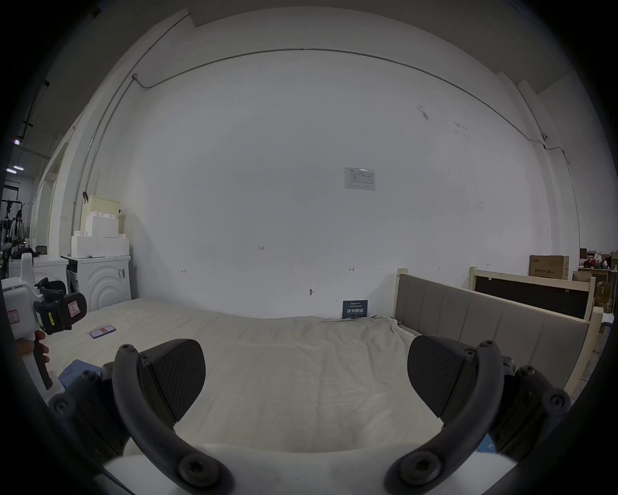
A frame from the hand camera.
viewer distance to pixel [369, 149] (m) = 1.23
depth at pixel [177, 212] (m) = 1.20
d(pixel [189, 306], pixel [306, 125]) (m) = 1.66
straight-line distance pixel [175, 172] to pixel [177, 212] (m) = 0.37
pixel [357, 294] depth value (m) = 1.22
sensor-to-pixel [284, 141] distance (m) = 1.21
pixel [306, 125] distance from lens (m) = 1.22
